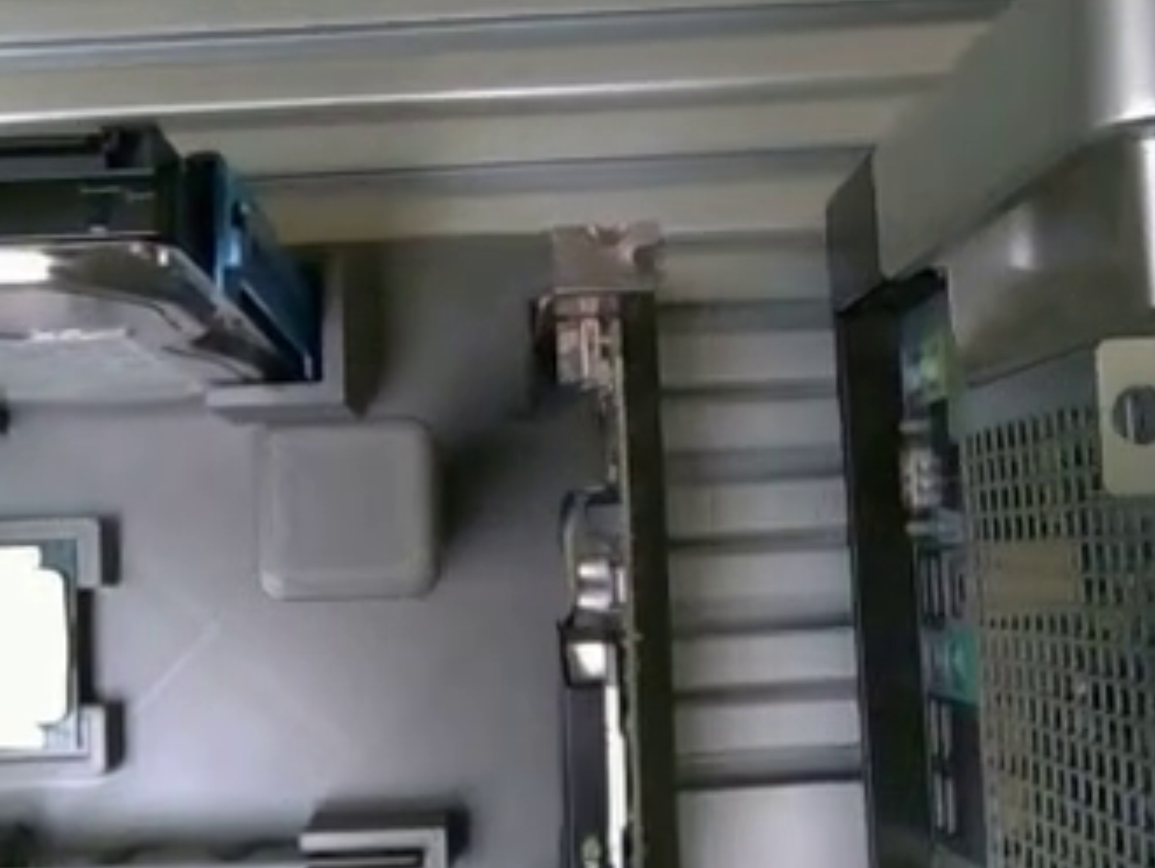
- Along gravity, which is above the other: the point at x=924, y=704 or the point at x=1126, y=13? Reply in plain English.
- The point at x=1126, y=13 is higher.
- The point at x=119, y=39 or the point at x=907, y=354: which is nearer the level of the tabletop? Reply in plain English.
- It's the point at x=119, y=39.
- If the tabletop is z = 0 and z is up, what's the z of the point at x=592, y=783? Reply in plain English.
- Its height is 8.2 cm.
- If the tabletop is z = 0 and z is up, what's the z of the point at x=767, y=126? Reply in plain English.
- It's 0.0 cm up.
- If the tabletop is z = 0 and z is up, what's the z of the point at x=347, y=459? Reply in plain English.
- Its height is 14.6 cm.
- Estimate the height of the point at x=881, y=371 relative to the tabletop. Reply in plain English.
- Its height is 2.0 cm.
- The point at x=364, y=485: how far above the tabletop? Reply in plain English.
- It's 14.6 cm up.
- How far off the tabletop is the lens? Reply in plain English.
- It's 36.4 cm up.
